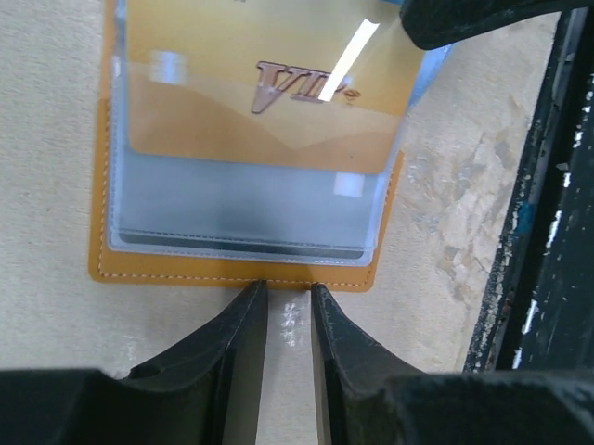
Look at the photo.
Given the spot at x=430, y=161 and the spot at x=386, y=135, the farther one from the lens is the spot at x=430, y=161.
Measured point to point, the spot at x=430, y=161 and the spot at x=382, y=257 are 4.4cm apart.
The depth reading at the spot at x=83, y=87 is 12.1cm.
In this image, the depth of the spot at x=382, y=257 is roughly 16.5cm.
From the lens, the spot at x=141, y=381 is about 6.1cm away.
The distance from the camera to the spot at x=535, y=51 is 16.7cm.
